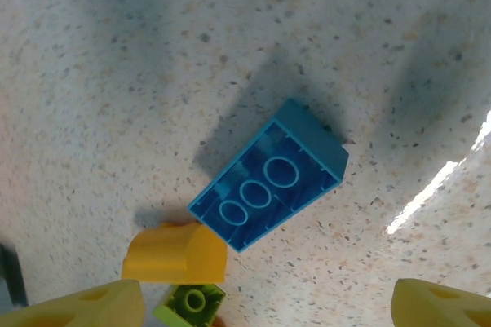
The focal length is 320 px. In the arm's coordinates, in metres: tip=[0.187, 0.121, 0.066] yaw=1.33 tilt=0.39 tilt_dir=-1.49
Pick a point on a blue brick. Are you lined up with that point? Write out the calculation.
Blue brick: pixel (269, 177)
Going straight down, the gripper lands at: (299, 220)
Offset right in the picture ≈ -0.013 m
Offset up in the picture ≈ 0.015 m
Picture right, in the arm's axes = (cos(yaw), sin(yaw)) = (cos(1.33), sin(1.33)) = (0.238, 0.971)
Picture up, in the arm's axes = (-sin(yaw), cos(yaw)) = (-0.971, 0.238)
Move = offset right × picture right + offset up × picture up = -0.013 × (0.238, 0.971) + 0.015 × (-0.971, 0.238) = (-0.018, -0.009) m
Target = tip + move = (0.187, 0.121) + (-0.018, -0.009) = (0.169, 0.112) m
Distance to move = √((-0.018)² + (-0.009)²) = 0.02012 m
Lined up (within 0.02 m)? 0.02012 ≥ 0.02, so no
